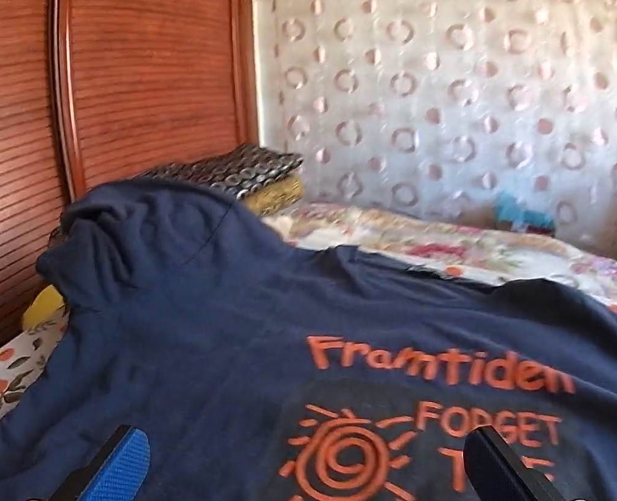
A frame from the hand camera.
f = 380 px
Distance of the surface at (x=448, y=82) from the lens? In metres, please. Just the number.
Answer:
1.79
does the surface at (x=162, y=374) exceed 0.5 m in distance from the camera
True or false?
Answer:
false
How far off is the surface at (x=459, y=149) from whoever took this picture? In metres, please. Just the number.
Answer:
1.87
